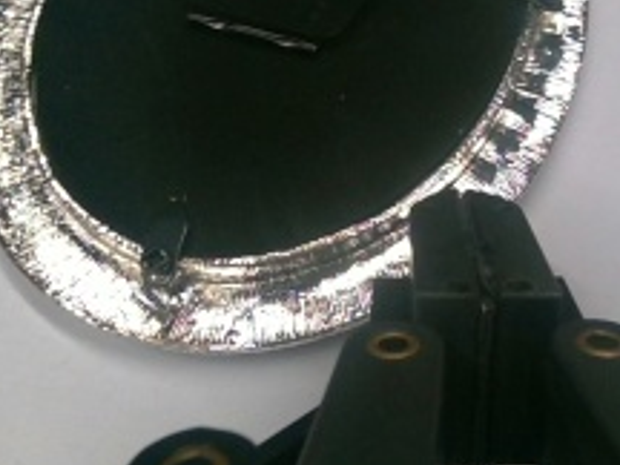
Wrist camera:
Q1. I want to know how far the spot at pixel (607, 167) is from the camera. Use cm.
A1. approximately 12.2 cm

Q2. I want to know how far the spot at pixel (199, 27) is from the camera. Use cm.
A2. approximately 11.8 cm

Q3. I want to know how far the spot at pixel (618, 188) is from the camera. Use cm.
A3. approximately 12.0 cm

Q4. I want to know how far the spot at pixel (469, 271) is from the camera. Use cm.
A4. approximately 7.5 cm

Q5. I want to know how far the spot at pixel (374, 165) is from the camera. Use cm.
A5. approximately 9.8 cm

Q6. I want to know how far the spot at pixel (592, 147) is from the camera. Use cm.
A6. approximately 12.4 cm

